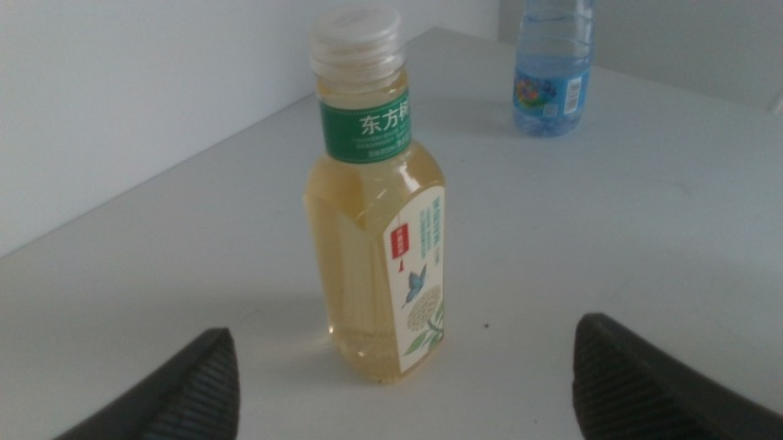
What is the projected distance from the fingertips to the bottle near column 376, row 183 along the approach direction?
128 millimeters.
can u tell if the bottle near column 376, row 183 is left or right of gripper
Left.
